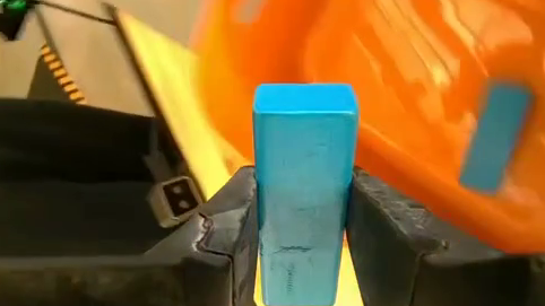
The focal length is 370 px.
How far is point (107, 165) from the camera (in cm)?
44.4
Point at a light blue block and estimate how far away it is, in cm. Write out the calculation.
Pixel: (501, 121)
Edge pixels: (478, 190), (513, 84)
Size in the image = √((513 − 478)² + (190 − 84)²) = 112 px
True size ≈ 7.9 cm
Depth = focal length × true size / size in the image = 370 × 7.9 / 112 = 26.1 cm
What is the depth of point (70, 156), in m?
0.44
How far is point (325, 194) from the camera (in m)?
0.10
